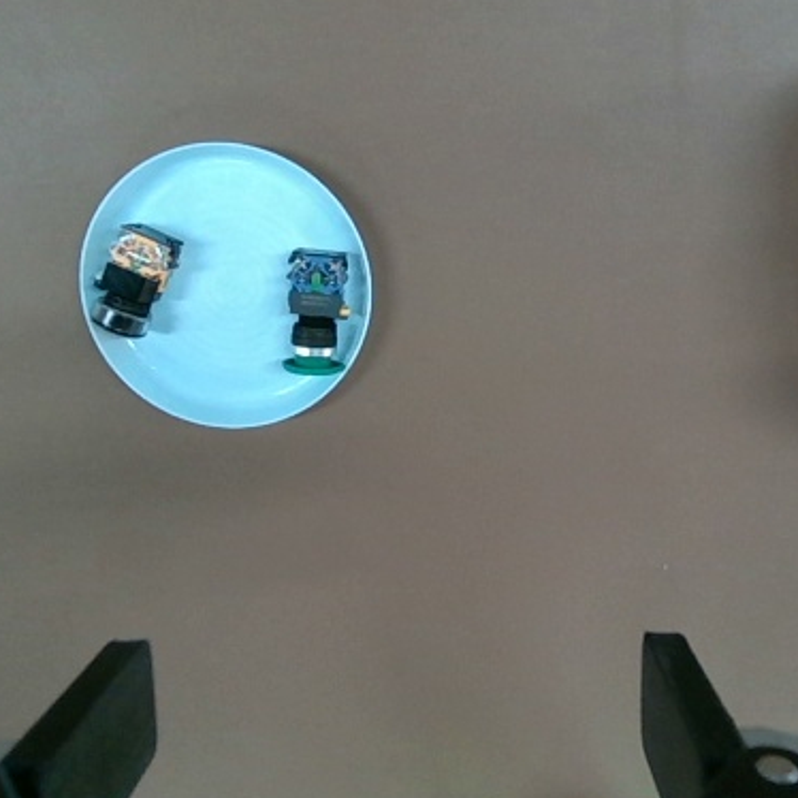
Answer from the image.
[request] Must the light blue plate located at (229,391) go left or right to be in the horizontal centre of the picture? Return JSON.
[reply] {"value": "right"}
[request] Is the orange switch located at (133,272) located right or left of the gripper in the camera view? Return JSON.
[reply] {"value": "left"}
